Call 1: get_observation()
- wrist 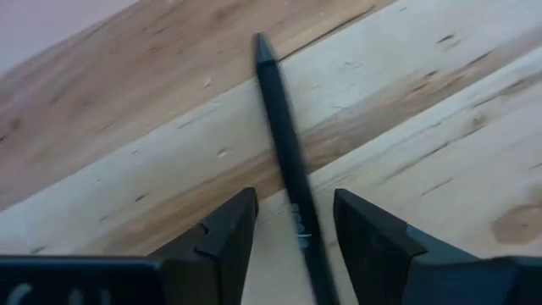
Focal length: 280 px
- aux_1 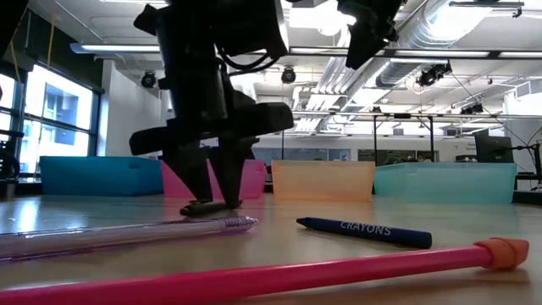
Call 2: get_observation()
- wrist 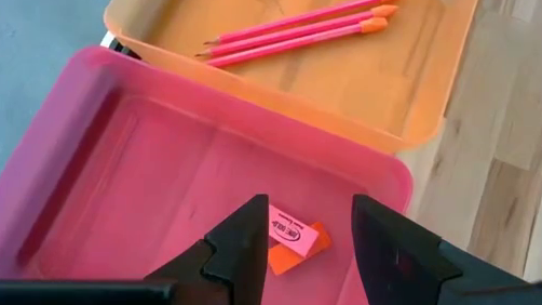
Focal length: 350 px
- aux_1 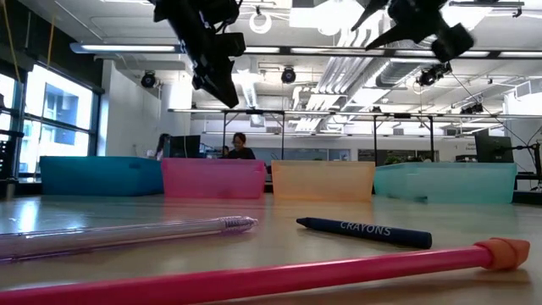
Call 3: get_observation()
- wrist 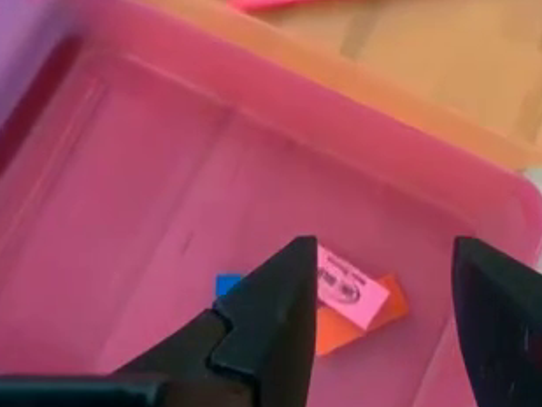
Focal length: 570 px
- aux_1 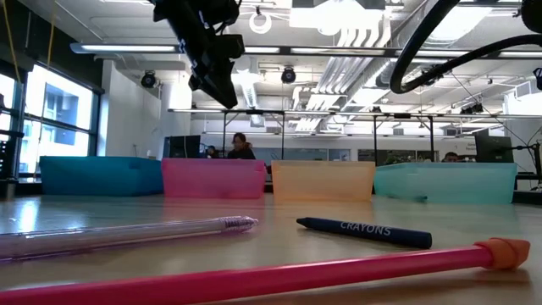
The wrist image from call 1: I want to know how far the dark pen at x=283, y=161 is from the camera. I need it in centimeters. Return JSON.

{"result_cm": 10.6}

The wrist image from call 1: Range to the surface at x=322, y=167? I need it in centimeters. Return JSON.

{"result_cm": 10.8}

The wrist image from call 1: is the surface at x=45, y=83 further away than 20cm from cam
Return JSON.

{"result": false}

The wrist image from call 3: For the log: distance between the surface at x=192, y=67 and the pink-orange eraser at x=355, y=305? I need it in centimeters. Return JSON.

{"result_cm": 14.6}

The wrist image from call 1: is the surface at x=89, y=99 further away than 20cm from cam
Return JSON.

{"result": false}

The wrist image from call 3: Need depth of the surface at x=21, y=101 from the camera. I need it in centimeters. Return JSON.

{"result_cm": 30.2}

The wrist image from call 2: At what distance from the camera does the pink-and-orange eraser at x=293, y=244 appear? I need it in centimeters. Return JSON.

{"result_cm": 25.7}

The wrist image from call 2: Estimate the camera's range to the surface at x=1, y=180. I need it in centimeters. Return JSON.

{"result_cm": 24.1}

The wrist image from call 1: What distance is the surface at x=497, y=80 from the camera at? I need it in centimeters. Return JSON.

{"result_cm": 11.0}

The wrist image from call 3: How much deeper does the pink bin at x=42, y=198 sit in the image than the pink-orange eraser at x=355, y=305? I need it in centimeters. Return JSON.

{"result_cm": 4.8}

